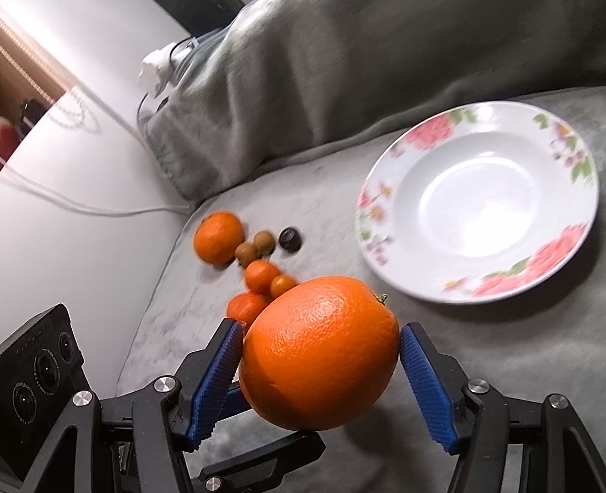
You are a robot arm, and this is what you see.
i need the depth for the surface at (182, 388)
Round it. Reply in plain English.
Approximately 7cm.
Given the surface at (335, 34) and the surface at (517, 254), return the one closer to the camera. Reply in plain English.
The surface at (517, 254) is in front.
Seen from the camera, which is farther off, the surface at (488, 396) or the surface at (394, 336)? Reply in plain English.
The surface at (394, 336) is more distant.
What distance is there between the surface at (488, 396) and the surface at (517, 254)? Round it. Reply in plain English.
I get 12cm.
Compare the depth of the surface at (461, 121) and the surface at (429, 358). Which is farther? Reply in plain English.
The surface at (461, 121), by depth.
